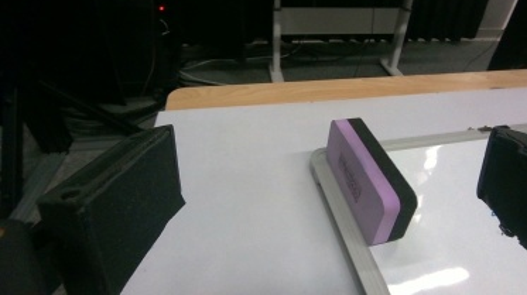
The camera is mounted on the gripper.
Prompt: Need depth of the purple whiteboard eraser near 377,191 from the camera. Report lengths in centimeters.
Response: 21.6 cm.

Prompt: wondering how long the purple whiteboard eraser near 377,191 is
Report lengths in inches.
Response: 4.3 in.

